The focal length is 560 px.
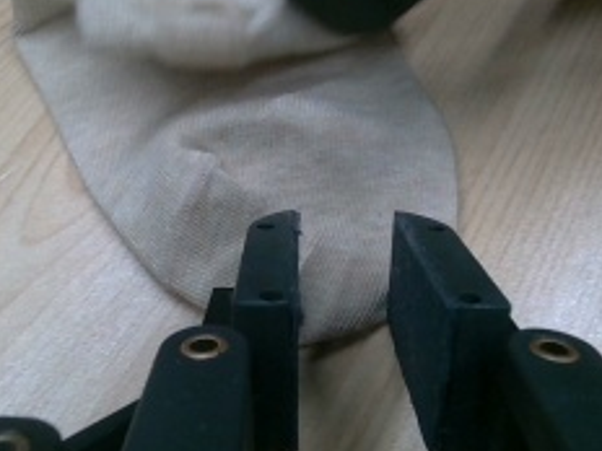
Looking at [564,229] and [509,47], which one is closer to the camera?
[564,229]

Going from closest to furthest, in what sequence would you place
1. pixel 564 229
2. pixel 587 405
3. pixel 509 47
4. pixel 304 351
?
pixel 587 405 → pixel 304 351 → pixel 564 229 → pixel 509 47

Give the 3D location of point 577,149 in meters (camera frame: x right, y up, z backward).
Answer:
(0.064, 0.018, -0.132)

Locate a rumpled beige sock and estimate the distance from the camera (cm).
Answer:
(258,138), 10.6 cm

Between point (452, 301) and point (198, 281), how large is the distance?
0.05 m

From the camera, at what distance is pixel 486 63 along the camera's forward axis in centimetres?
14.2

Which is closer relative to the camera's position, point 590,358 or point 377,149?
point 590,358

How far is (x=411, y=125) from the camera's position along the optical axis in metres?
0.12

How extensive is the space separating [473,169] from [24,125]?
4.08 inches

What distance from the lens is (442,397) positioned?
0.231 feet

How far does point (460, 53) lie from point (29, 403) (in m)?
0.13

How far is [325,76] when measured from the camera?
118 mm

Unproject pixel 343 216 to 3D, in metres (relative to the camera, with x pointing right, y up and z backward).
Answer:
(0.008, 0.002, -0.104)

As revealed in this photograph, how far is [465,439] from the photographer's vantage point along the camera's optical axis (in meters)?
0.07

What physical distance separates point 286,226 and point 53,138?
0.227 feet

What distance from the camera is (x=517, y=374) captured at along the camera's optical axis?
0.06m

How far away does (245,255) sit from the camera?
8.1 centimetres

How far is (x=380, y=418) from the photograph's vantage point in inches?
4.04
